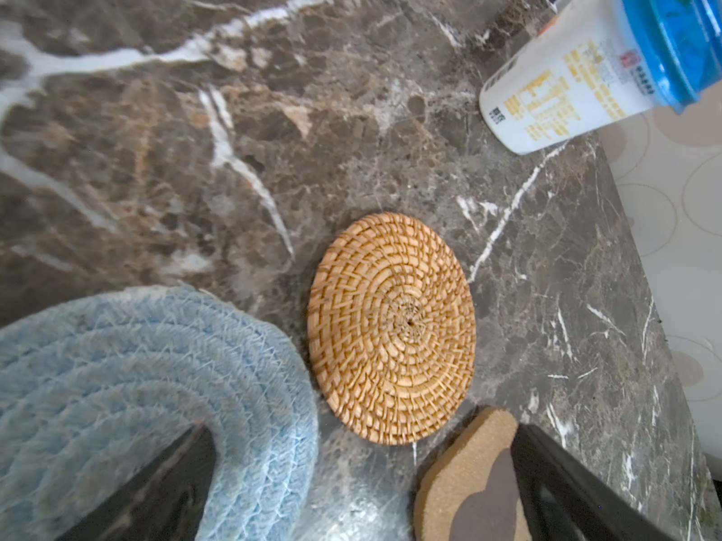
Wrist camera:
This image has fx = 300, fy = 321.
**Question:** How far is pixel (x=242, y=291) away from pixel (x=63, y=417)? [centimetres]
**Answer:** 5.7

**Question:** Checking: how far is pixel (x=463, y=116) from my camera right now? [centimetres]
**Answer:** 21.6

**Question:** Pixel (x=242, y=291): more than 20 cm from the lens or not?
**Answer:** No.

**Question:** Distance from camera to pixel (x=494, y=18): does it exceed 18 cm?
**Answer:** Yes.

